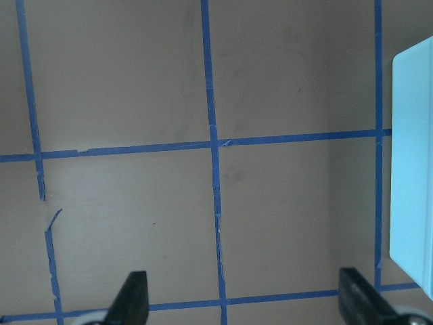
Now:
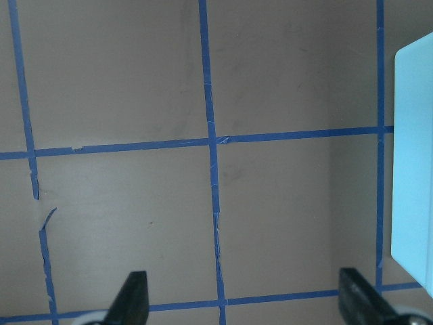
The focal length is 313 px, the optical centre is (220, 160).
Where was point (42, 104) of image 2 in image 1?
[48, 108]
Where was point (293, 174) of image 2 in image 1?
[294, 176]
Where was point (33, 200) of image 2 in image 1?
[39, 201]
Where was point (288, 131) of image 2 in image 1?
[288, 134]
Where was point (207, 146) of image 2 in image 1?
[209, 149]
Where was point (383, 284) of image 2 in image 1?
[382, 284]
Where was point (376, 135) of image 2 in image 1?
[374, 137]
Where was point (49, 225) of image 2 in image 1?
[54, 225]
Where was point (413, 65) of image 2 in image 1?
[410, 70]
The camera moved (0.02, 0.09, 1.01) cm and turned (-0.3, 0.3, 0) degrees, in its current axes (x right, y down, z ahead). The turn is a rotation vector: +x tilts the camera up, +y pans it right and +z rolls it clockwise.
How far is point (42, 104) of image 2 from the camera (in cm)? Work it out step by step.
In image 1: (48, 108)
Lens distortion: small
With the camera's turn undone = (48, 108) rotated by (0.3, -0.3, 0) degrees = (46, 106)
Disparity in x = 46 - 42 = 4 px, too small to triangulate
Depth by eye ≈ 41.4 cm
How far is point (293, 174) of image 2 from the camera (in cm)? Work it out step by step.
In image 1: (294, 176)
Lens distortion: small
With the camera's turn undone = (294, 176) rotated by (0.3, -0.3, 0) degrees = (292, 174)
Disparity in x = 292 - 293 = -1 px, too small to triangulate
Depth by eye ≈ 44.2 cm
